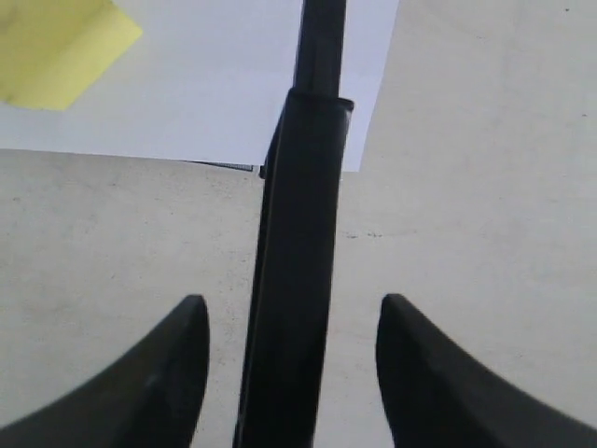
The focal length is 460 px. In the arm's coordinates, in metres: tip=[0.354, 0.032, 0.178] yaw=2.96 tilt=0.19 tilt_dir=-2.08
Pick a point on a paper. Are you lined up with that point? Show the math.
Paper: pixel (59, 44)
Where the gripper would land: (295, 326)
Error right in the picture ≈ -0.090 m
Error up in the picture ≈ 0.080 m
Picture right, in the arm's axes = (cos(yaw), sin(yaw)) = (cos(2.96), sin(2.96)) = (-0.984, 0.181)
Picture up, in the arm's axes = (-sin(yaw), cos(yaw)) = (-0.181, -0.984)
Move = error right × picture right + error up × picture up = -0.090 × (-0.984, 0.181) + 0.080 × (-0.181, -0.984) = (0.074, -0.095) m
Goal = tip + move = (0.354, 0.032) + (0.074, -0.095) = (0.428, -0.063) m
Length of the move = √(0.074² + (-0.095)²) = 0.120 m
Lined up (within 0.02 m)? 0.120 ≥ 0.02, so no
